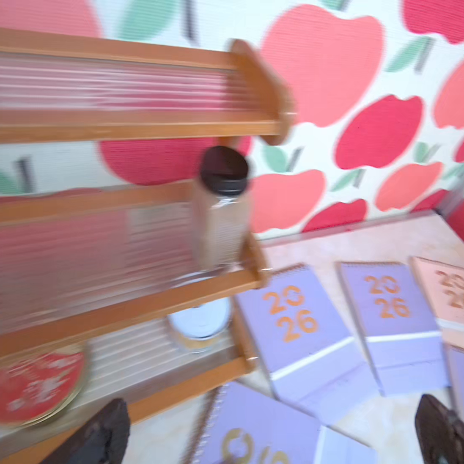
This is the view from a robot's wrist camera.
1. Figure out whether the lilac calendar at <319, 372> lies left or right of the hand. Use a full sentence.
For alignment with the lilac calendar at <319, 372>, the direction of travel is right.
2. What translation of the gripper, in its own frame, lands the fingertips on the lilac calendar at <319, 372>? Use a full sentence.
Using the gripper's own axes, the move from the fingertips to the lilac calendar at <319, 372> is 7.3 cm right, 23.9 cm down and 22.0 cm forward.
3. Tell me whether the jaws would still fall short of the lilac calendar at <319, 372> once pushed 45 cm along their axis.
No
